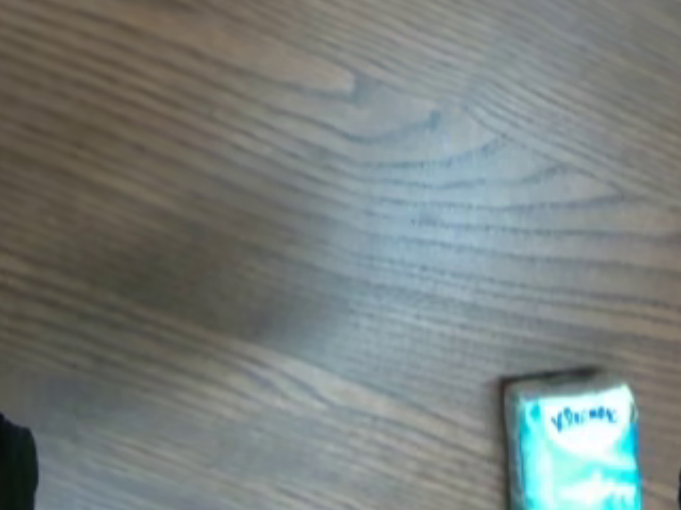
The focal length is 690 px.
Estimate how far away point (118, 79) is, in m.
0.279
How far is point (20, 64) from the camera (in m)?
0.274
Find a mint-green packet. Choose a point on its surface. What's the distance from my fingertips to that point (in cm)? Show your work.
Where the fingertips would meet: pixel (345, 457), depth ≈ 9.5 cm
Mint-green packet: pixel (569, 411), depth ≈ 28.5 cm
Forward = object depth − fingertip depth = 28.5 − 9.5 = 19.0 cm
Right of the fingertips ≈ 9.0 cm
Down from the fingertips ≈ 4.8 cm
Distance = √(forward² + right² + down²) = √(19.0² + 9.0² + 4.8²) = 21.6 cm
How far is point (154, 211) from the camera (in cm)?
28.4
